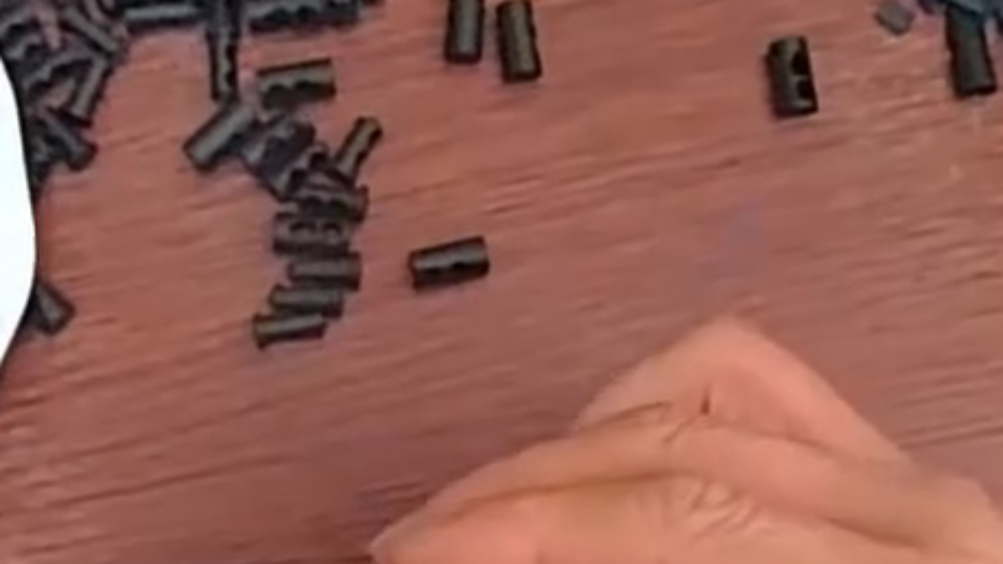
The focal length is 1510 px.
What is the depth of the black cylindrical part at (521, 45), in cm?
36.4
